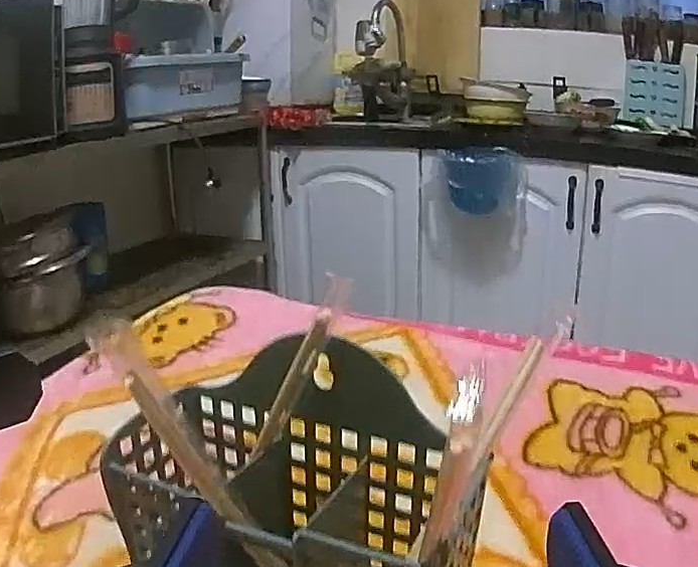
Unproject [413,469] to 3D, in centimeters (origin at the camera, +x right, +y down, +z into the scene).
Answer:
(3.1, 8.9, 28.5)

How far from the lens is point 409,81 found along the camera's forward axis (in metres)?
1.909

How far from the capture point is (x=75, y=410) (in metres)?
0.548

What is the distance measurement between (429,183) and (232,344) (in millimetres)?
947

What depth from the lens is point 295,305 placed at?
0.790 m

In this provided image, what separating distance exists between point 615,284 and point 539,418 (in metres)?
0.993

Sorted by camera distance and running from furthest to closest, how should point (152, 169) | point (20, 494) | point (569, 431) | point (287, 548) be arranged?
point (152, 169) → point (569, 431) → point (20, 494) → point (287, 548)

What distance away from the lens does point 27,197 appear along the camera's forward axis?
4.552 feet

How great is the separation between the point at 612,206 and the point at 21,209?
1.414m

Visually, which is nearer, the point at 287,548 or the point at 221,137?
the point at 287,548

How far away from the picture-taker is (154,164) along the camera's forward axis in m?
1.795

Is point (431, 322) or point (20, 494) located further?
point (431, 322)

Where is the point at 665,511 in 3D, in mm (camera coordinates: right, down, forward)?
(228, 159, 380)

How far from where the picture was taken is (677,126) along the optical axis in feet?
5.347

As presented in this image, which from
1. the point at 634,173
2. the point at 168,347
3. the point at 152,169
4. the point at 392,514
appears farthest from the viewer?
the point at 152,169

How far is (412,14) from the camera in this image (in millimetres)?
1907

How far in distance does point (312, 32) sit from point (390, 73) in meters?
0.351

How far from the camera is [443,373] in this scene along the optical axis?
60.3 centimetres

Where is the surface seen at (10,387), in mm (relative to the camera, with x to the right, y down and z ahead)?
(-88, 24, 141)

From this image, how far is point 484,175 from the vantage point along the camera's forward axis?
1.369m

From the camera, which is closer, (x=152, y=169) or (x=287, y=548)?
(x=287, y=548)

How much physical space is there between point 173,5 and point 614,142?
116.1cm

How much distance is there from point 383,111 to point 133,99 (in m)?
0.838
